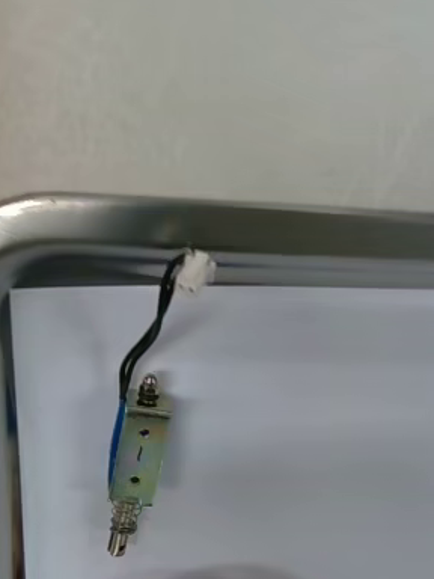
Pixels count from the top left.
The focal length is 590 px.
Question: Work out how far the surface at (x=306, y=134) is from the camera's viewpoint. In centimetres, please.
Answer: 17.2cm

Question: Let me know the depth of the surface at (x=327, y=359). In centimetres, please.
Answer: 18.3cm

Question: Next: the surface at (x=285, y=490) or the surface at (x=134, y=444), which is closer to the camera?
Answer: The surface at (x=134, y=444)

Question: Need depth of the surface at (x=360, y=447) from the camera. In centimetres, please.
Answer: 19.1cm

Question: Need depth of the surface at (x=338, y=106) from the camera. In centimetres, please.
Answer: 17.2cm

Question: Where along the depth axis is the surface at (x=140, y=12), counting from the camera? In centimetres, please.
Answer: 15.8cm

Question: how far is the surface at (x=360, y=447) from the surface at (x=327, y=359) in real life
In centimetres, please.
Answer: 3.3cm

